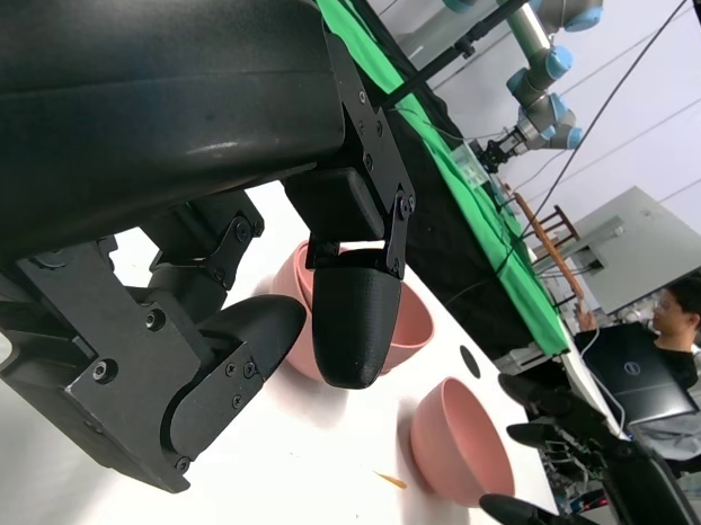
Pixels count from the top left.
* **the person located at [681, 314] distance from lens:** 1.5 metres
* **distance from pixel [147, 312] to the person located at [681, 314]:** 1.9 metres
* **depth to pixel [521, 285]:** 1.1 metres
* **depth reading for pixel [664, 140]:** 2.2 metres
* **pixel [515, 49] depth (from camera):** 2.0 metres
